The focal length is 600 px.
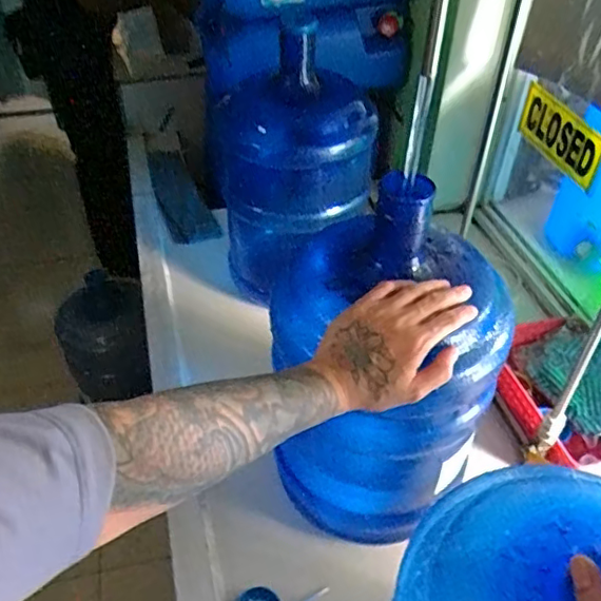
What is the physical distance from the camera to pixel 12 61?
64.34 inches

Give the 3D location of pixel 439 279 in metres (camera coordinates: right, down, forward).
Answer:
(0.132, -0.020, 0.579)

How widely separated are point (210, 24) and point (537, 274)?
0.791m

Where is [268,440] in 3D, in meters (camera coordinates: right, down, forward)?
(-0.023, 0.101, 0.441)

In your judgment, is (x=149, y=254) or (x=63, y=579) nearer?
(x=149, y=254)

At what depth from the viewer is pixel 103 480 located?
1.035 feet

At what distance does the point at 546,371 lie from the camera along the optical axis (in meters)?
0.975

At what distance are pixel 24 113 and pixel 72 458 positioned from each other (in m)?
2.031

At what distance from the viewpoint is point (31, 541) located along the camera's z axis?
11.04 inches

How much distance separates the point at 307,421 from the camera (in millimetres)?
480

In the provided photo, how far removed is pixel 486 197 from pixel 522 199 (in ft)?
0.539

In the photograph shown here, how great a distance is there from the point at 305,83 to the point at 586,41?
0.456 m

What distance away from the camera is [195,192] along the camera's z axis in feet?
4.317

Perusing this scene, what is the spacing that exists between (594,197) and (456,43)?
0.378m

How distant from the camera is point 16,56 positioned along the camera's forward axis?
1.561 meters

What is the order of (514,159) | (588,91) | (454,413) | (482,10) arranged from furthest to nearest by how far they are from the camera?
(514,159) > (482,10) > (588,91) > (454,413)

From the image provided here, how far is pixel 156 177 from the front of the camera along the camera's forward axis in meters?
1.381

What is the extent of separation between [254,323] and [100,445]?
74.6 centimetres

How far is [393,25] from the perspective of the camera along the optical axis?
3.869ft

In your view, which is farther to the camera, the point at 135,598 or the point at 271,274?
the point at 135,598

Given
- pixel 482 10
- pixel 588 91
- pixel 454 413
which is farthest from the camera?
pixel 482 10

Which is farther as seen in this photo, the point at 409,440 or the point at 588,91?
the point at 588,91

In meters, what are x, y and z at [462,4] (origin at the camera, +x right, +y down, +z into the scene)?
(0.282, -0.516, 1.041)
